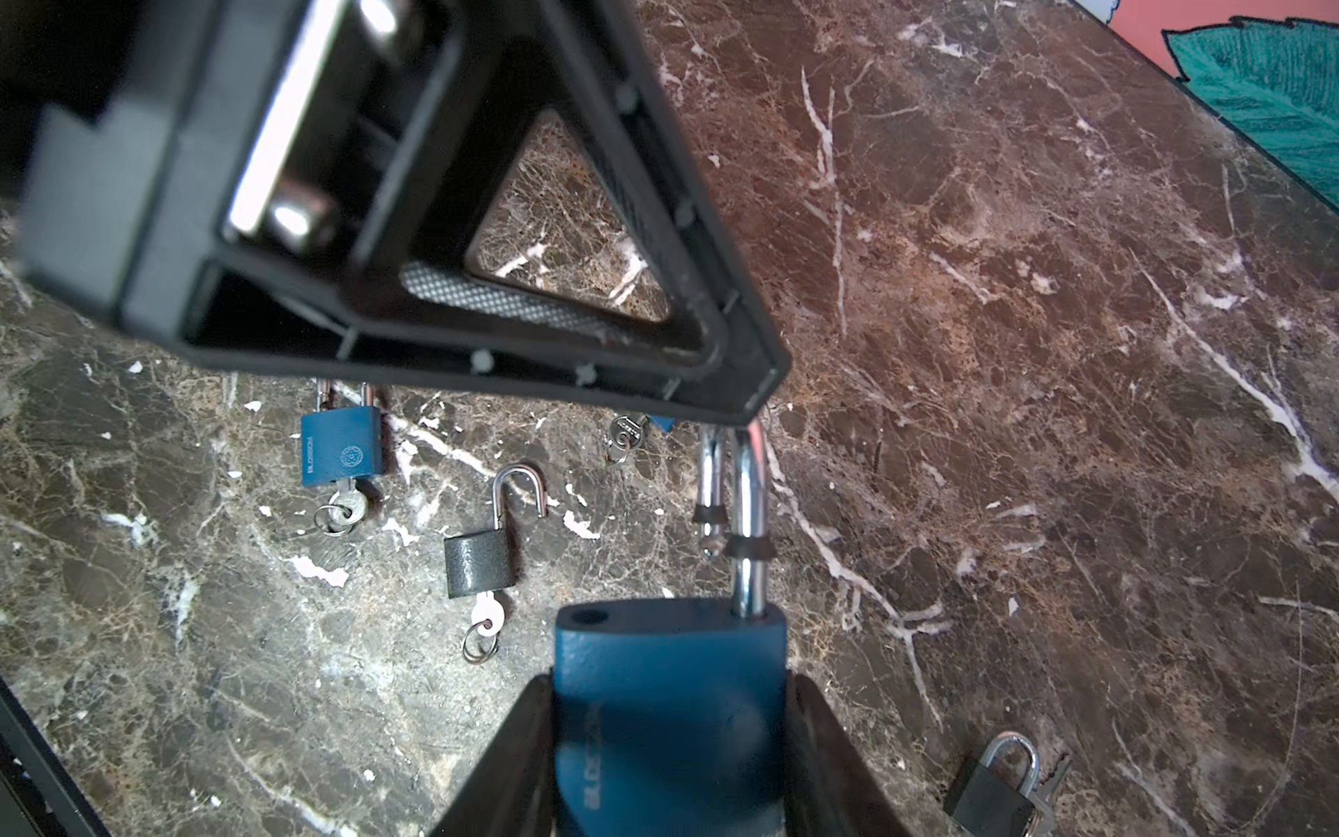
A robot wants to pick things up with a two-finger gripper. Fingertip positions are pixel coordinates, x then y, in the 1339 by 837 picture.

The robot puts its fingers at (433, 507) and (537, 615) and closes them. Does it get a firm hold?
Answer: Yes

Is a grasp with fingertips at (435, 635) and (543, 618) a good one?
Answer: No

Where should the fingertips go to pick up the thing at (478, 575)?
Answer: [[430, 572], [534, 551]]

